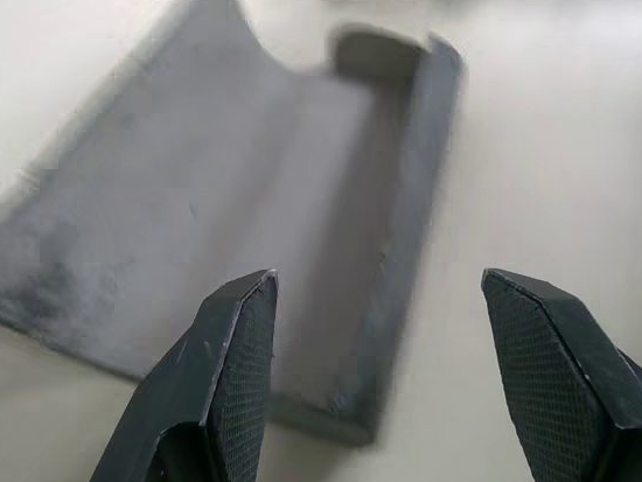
Between pixel (313, 186) and pixel (390, 433), the lens is nearest to pixel (390, 433).
Going straight from pixel (390, 433) to pixel (313, 186) covers 9cm.
The depth of pixel (367, 472) is 12cm.
Between pixel (594, 440) and pixel (355, 39), the one that lies farther from the camera is pixel (355, 39).
